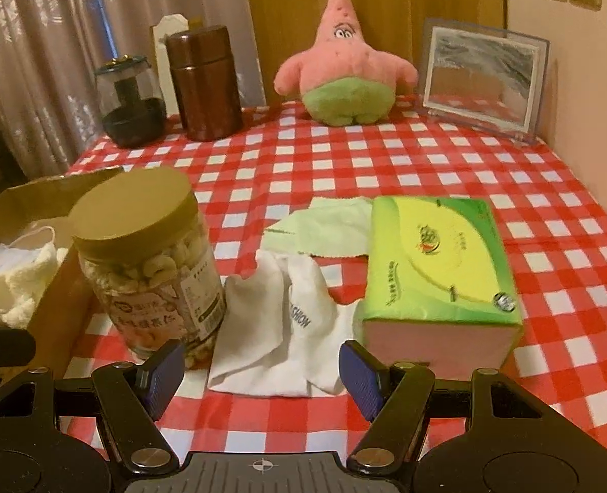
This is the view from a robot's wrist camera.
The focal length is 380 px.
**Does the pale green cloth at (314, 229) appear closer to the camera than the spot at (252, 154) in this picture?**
yes

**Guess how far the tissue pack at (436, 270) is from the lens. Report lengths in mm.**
225

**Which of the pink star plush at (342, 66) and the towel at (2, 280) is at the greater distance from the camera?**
pink star plush

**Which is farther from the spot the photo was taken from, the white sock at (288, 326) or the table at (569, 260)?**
table

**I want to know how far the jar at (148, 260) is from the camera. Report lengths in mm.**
225

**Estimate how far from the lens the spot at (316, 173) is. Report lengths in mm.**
502

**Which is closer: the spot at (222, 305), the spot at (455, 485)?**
spot at (455, 485)

